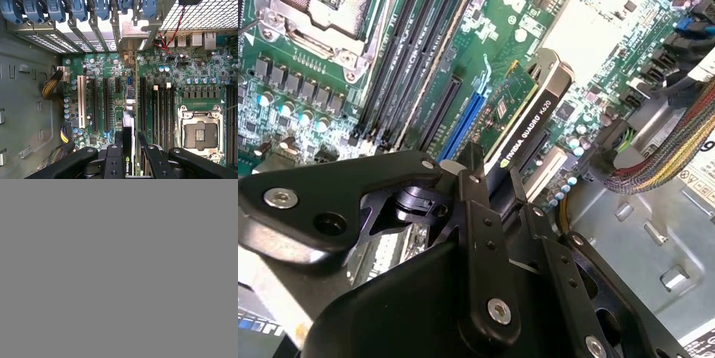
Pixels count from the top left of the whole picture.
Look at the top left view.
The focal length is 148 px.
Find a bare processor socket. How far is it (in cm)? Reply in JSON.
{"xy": [201, 130], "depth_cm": 24.4}
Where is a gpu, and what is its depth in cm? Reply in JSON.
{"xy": [128, 125], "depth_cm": 15.3}
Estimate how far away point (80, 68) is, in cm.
24.7
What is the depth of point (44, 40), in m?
0.171
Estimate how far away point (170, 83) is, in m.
0.227
